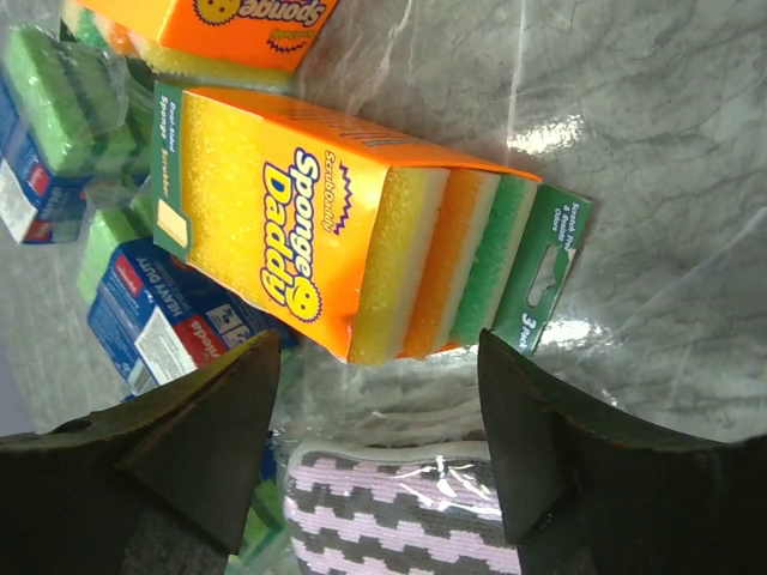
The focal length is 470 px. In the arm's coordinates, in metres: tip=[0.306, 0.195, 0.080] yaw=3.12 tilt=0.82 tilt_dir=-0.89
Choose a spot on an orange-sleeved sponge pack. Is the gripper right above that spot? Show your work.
Orange-sleeved sponge pack: at (302, 204)
Spot straight below the gripper: (398, 331)
Offset right in the picture ≈ -0.030 m
Offset up in the picture ≈ 0.041 m
Picture right, in the arm's axes = (cos(yaw), sin(yaw)) = (cos(3.12), sin(3.12)) = (-1.000, 0.022)
Picture up, in the arm's axes = (-sin(yaw), cos(yaw)) = (-0.022, -1.000)
Move = offset right * picture right + offset up * picture up = -0.030 * (-1.000, 0.022) + 0.041 * (-0.022, -1.000) = (0.029, -0.042) m
Target = tip + move = (0.306, 0.195) + (0.029, -0.042) = (0.335, 0.153) m
Distance to move = sqrt(0.029^2 + (-0.042)^2) = 0.051 m
Lined up (within 0.02 m)? 0.051 >= 0.02, so no
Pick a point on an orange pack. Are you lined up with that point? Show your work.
Orange pack: at (252, 32)
Spot straight below the gripper: (398, 331)
Offset right in the picture ≈ -0.080 m
Offset up in the picture ≈ 0.103 m
Picture right, in the arm's axes = (cos(yaw), sin(yaw)) = (cos(3.12), sin(3.12)) = (-1.000, 0.022)
Picture up, in the arm's axes = (-sin(yaw), cos(yaw)) = (-0.022, -1.000)
Move = offset right * picture right + offset up * picture up = -0.080 * (-1.000, 0.022) + 0.103 * (-0.022, -1.000) = (0.078, -0.105) m
Target = tip + move = (0.306, 0.195) + (0.078, -0.105) = (0.384, 0.090) m
Distance to move = sqrt(0.078^2 + (-0.105)^2) = 0.131 m
Lined up (within 0.02 m)? 0.131 >= 0.02, so no
